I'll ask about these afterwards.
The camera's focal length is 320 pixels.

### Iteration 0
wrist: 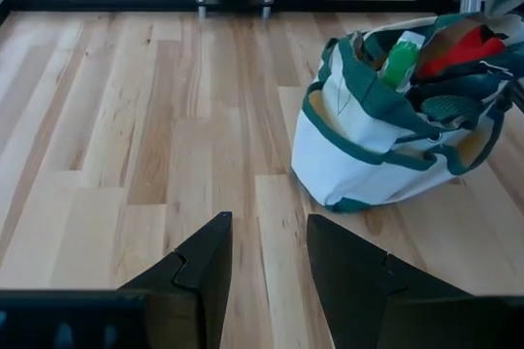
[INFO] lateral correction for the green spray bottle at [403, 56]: Right by 0.09 meters.

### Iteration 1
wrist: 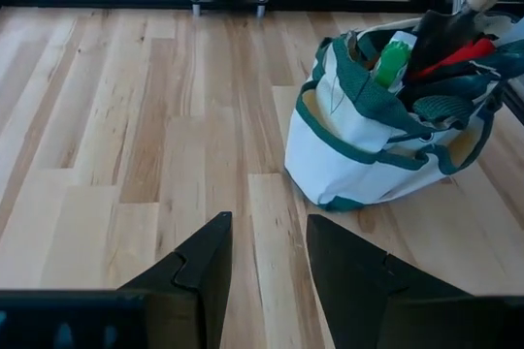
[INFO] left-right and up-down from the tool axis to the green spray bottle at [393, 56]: Right by 0.08 meters and up by 0.06 meters.

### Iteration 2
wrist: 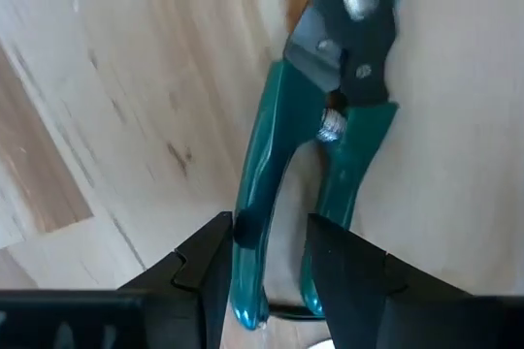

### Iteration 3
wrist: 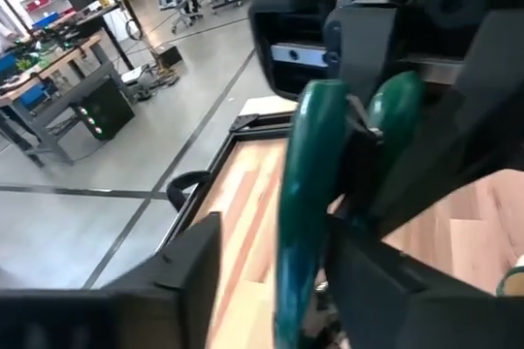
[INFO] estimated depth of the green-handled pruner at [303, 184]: 0.09 meters.
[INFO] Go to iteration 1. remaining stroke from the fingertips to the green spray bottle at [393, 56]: 0.10 meters.
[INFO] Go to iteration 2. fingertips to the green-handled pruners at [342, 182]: 0.03 meters.
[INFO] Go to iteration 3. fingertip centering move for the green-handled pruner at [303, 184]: Right by 0.01 meters and up by 0.02 meters.
